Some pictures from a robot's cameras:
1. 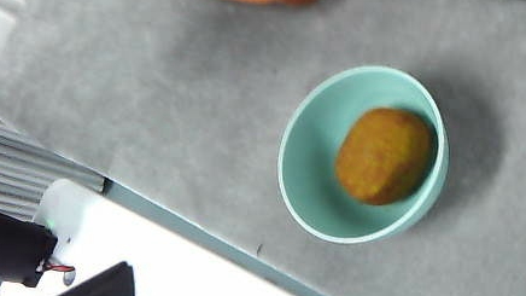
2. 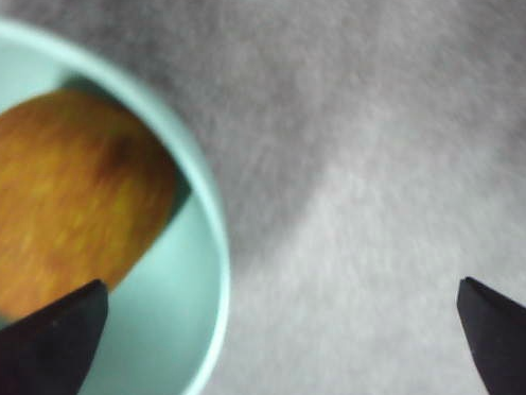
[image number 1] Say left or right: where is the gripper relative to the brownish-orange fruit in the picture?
left
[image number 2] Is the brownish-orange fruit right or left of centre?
left
